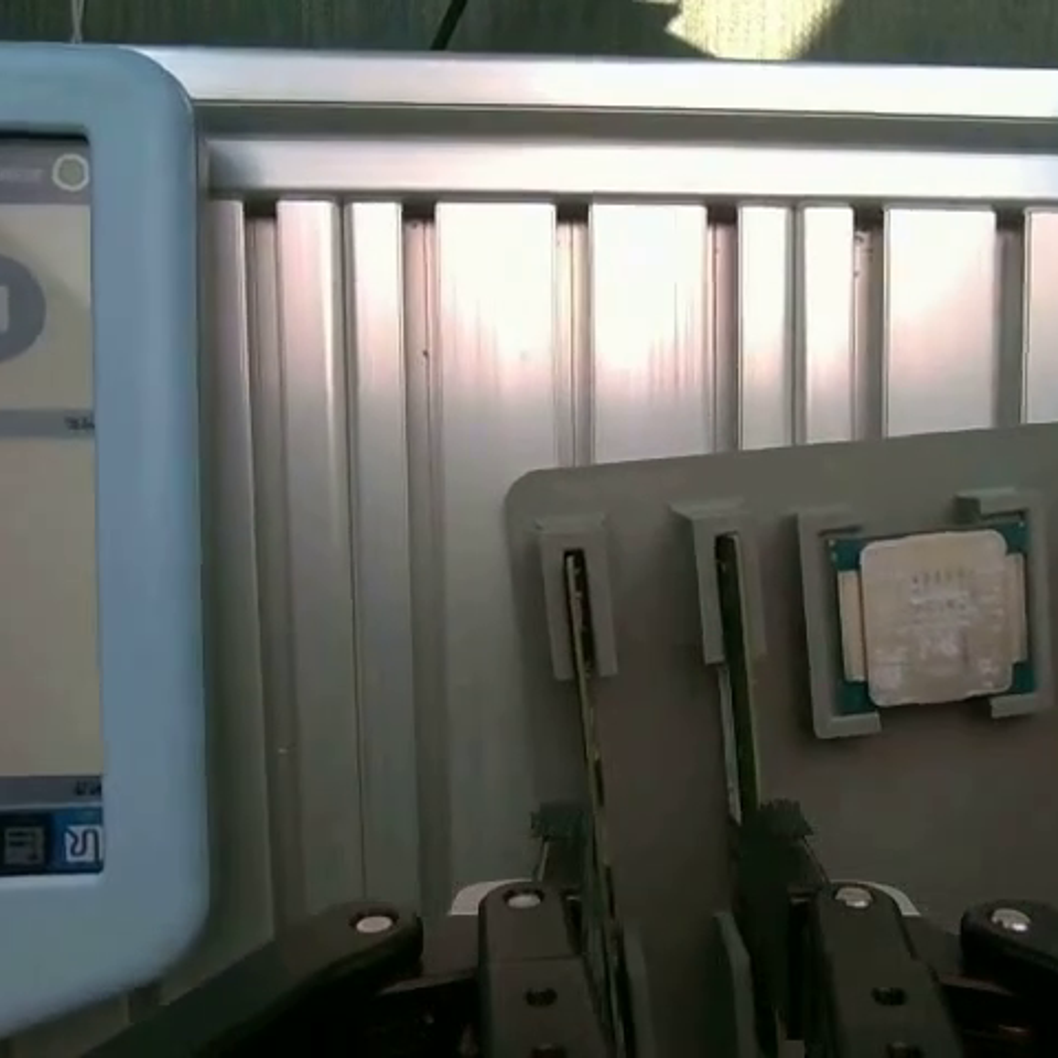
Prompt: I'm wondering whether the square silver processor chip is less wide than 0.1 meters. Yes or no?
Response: yes

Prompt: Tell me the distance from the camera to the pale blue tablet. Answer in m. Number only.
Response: 0.192

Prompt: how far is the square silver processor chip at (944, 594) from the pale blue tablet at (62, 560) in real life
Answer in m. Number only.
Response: 0.208

